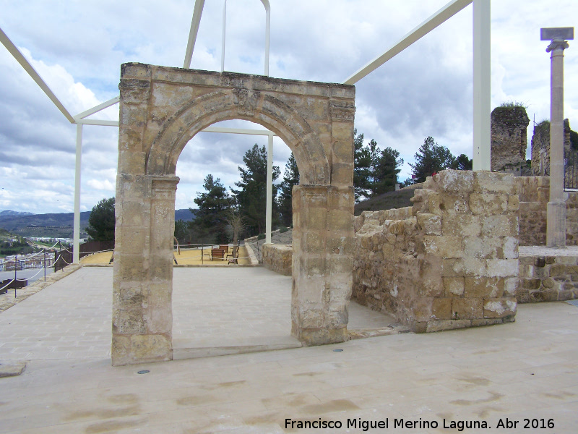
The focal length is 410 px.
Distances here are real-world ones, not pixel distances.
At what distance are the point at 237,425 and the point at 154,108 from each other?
363 cm

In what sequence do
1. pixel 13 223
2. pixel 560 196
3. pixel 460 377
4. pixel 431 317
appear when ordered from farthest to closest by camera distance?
1. pixel 13 223
2. pixel 560 196
3. pixel 431 317
4. pixel 460 377

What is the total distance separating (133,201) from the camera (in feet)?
15.6

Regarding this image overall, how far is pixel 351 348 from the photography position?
5102 mm

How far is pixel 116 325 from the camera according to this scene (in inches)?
186

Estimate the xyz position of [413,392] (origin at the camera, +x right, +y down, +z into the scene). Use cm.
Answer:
(110, 155, 359)

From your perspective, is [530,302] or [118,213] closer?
[118,213]

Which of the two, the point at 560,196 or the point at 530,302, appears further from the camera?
the point at 560,196

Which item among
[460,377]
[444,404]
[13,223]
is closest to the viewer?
[444,404]

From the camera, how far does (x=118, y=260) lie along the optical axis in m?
4.71

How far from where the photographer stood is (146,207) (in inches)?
189

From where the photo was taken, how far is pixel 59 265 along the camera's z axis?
13.8 metres

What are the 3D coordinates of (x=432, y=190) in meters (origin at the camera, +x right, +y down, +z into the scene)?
(2.16, -0.40, 6.11)

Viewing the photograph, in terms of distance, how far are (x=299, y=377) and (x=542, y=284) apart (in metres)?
5.31

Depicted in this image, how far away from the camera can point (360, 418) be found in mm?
3121

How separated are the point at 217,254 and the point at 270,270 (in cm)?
547

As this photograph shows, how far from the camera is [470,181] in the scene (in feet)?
19.2

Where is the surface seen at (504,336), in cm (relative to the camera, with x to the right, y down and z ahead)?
(283, 157, 534)

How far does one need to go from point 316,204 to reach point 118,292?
8.63 feet

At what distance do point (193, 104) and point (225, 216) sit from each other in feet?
95.0

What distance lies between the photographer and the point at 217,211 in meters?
35.4

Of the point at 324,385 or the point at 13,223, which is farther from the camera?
the point at 13,223

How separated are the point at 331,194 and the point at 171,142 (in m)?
2.13
